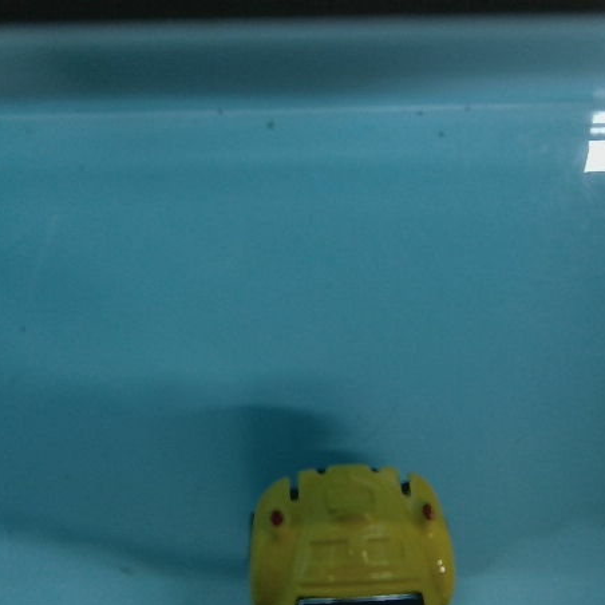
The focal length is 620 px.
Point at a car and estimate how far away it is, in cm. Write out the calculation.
Position in the image: (351, 541)
Opposite edges: (250, 553), (453, 553)
Size in the image = 453 - 250 = 203 px
Real size ≈ 4.3 cm
Depth = focal length * real size / size in the image = 620 * 4.3 / 203 = 13.1 cm
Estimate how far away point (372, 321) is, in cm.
15.5
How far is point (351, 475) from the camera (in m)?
0.137
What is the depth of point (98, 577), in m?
0.185
